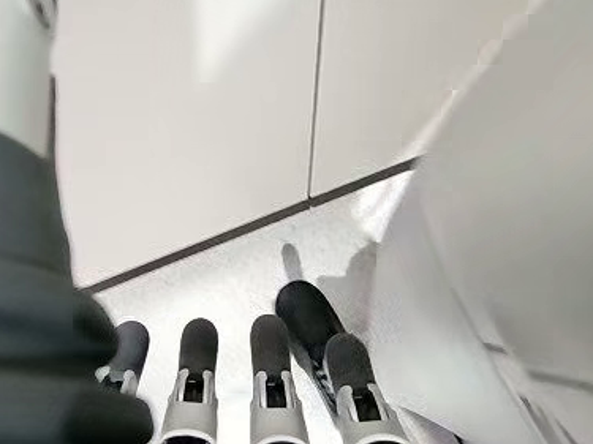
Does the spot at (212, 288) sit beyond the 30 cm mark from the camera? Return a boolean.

true

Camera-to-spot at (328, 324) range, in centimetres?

52.2 cm

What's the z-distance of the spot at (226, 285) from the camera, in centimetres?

53.6 cm

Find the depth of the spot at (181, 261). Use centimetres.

54.0 cm

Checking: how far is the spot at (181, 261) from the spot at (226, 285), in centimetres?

5.9 cm

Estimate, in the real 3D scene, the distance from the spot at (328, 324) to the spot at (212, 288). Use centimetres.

12.9 cm

